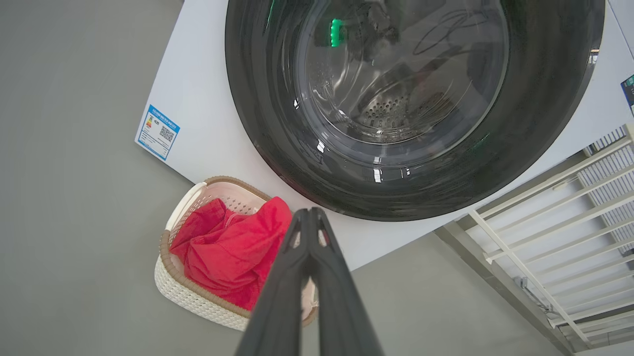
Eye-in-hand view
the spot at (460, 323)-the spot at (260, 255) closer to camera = spot at (260, 255)
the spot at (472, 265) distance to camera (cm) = 143.9
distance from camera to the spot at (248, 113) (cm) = 38.1
